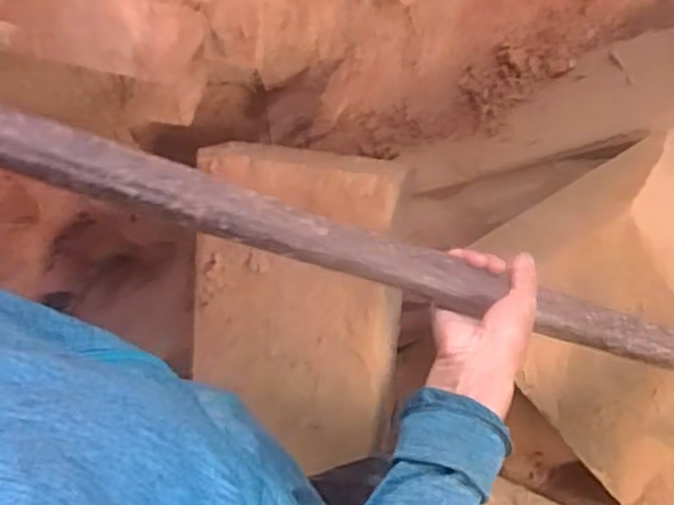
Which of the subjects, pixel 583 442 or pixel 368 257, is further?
pixel 583 442

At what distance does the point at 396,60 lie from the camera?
42.09 inches

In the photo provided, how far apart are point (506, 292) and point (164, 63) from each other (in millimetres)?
463

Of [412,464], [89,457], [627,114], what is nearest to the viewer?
[89,457]

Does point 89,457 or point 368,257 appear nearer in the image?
point 89,457

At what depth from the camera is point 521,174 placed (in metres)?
0.953

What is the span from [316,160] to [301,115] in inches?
5.94

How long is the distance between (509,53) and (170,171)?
68.0 cm

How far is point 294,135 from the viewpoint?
3.719ft

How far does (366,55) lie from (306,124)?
145 millimetres

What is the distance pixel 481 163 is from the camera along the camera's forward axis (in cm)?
99.0

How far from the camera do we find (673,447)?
0.946 metres

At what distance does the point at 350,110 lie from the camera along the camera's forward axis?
43.08 inches

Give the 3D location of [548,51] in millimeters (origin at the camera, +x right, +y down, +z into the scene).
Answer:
(309, -295, 984)

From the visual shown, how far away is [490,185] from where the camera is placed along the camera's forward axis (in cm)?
97.8

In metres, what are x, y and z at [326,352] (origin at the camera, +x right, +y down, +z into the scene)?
(-0.009, 0.141, 1.027)

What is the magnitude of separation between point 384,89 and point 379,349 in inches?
15.52

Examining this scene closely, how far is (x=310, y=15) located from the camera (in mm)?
1028

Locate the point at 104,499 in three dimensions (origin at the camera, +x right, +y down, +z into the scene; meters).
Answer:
(-0.075, 0.083, 0.263)

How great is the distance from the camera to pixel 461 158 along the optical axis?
1014 mm

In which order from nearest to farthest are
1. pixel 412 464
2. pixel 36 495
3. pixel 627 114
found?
pixel 36 495 < pixel 412 464 < pixel 627 114

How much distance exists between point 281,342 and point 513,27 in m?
0.575
